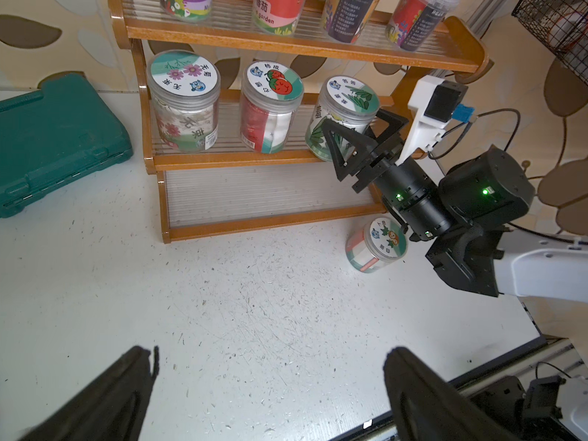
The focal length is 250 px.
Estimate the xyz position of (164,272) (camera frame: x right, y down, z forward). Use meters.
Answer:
(-0.221, 0.084, 0.399)

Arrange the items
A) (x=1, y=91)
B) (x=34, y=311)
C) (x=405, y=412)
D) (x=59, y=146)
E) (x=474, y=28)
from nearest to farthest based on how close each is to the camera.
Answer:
(x=405, y=412)
(x=34, y=311)
(x=59, y=146)
(x=1, y=91)
(x=474, y=28)

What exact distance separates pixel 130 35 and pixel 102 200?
309 mm

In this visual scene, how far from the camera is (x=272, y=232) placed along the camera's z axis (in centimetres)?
49.8

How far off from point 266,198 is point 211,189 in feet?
0.381

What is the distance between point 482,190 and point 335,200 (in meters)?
0.311

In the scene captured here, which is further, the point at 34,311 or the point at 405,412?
the point at 34,311

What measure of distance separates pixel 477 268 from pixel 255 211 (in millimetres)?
362

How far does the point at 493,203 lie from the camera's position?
297mm

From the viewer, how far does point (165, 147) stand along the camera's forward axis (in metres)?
0.323

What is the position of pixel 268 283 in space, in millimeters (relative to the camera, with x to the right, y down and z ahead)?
(-50, 109, 451)

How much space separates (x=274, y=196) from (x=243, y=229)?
109 millimetres

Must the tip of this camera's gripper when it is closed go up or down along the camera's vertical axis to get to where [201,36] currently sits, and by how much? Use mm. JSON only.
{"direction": "up", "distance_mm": 219}

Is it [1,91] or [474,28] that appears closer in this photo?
[1,91]

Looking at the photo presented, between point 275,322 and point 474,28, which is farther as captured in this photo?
point 474,28

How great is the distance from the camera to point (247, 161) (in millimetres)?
358

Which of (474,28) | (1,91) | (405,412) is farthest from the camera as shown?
(474,28)

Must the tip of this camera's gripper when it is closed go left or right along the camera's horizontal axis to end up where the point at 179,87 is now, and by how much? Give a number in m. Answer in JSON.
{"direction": "left", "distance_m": 0.121}

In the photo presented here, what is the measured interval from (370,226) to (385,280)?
133mm

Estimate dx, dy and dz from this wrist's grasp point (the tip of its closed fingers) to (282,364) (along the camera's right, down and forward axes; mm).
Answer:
(-11, 170, 308)

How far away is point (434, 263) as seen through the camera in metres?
0.355

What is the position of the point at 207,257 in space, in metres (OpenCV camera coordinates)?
(-0.159, 0.062, 0.434)

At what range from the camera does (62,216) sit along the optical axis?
0.382 meters

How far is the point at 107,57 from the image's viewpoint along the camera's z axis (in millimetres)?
482

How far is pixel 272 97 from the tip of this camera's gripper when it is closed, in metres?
0.287

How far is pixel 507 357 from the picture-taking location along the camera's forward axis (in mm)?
553

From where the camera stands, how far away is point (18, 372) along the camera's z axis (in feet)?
0.950
